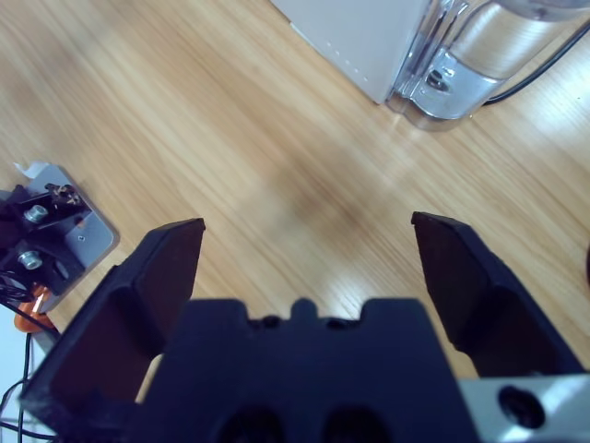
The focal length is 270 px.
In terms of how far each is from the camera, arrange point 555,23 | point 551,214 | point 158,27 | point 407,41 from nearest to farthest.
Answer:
point 555,23
point 407,41
point 551,214
point 158,27

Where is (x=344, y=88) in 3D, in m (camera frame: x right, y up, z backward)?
(0.041, 0.144, -0.270)

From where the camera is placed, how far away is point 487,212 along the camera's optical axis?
0.828 feet

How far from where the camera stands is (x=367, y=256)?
0.254 meters

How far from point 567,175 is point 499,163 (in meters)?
0.066

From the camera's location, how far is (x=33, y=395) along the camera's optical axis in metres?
0.051

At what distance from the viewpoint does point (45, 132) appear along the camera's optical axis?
28.1 cm

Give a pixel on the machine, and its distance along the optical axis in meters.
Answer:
[368, 36], 0.204 meters

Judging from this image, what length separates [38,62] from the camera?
0.288 meters

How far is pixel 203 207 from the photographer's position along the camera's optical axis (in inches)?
10.48

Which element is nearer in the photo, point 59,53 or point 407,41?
point 407,41

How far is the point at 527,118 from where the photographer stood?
0.847 feet

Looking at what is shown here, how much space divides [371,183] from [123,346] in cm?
23.1

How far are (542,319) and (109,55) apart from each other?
1.320 ft

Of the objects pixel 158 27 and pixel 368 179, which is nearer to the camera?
pixel 368 179

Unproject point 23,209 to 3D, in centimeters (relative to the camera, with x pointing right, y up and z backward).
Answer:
(-24.5, 2.2, -23.3)

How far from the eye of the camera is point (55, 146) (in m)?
0.279

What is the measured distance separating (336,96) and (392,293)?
0.646 feet
